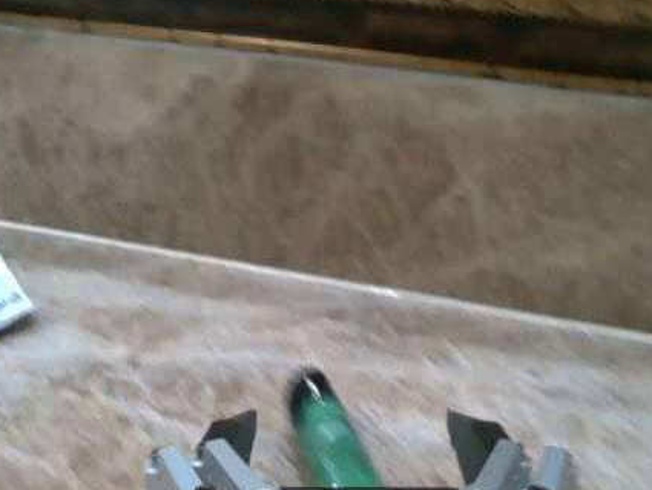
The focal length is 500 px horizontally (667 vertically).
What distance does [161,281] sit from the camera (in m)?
0.368

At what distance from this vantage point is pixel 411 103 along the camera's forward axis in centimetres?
34.8

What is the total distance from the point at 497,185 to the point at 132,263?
0.908 ft

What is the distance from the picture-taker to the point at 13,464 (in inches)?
8.69

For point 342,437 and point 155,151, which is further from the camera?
point 155,151

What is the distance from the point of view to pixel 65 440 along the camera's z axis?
23.6cm

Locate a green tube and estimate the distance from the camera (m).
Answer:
(333, 444), 0.214 m

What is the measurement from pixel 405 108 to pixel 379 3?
5.5 cm

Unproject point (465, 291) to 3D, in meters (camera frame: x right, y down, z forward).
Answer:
(0.104, 0.026, 0.371)

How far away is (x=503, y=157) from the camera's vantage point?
1.134 ft

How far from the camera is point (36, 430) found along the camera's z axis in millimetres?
238

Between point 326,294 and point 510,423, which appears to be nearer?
point 510,423

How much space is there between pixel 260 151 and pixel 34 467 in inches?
8.53

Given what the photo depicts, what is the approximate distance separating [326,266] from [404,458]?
0.535 feet

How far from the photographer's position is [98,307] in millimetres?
332

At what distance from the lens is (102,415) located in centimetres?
25.1

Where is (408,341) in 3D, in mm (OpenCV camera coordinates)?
(54, 48, 328)
